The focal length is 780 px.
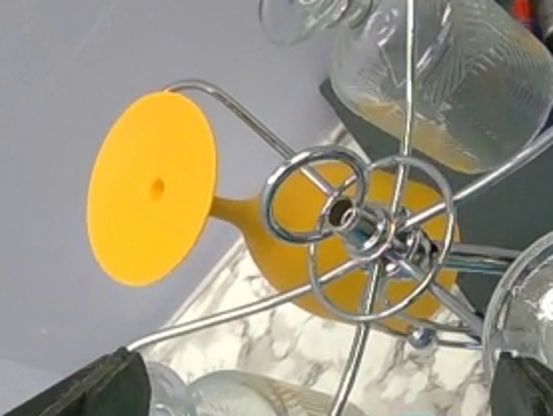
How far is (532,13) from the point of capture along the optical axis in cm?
58.1

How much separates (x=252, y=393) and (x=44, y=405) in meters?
0.181

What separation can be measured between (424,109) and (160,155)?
4.10 inches

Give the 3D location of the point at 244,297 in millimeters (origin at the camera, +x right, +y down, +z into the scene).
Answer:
(-29, 85, 747)

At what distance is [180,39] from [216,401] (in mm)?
426

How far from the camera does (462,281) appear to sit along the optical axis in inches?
21.48

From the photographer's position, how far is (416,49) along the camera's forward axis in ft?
0.946

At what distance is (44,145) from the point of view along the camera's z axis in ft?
2.155

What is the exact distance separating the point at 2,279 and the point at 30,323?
0.203 feet

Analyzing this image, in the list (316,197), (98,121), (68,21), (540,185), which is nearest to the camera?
(316,197)

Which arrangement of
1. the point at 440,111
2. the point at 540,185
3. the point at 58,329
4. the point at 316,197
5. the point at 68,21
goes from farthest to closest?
the point at 58,329
the point at 68,21
the point at 540,185
the point at 316,197
the point at 440,111

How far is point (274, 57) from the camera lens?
696 mm

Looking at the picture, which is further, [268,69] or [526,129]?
[268,69]

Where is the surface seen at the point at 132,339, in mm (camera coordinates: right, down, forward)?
(-148, 137, 822)

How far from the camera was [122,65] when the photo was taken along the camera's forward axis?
64.6 cm

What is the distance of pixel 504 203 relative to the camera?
547mm

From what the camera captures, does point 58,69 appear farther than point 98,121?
No

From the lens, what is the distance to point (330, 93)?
2.337 feet

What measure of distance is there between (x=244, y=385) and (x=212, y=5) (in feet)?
1.390

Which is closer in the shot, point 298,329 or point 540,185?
point 540,185

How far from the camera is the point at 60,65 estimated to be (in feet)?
2.050

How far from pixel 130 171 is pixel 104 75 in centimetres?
34.2

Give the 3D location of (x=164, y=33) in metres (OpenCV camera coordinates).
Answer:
(-0.087, -0.137, 0.644)
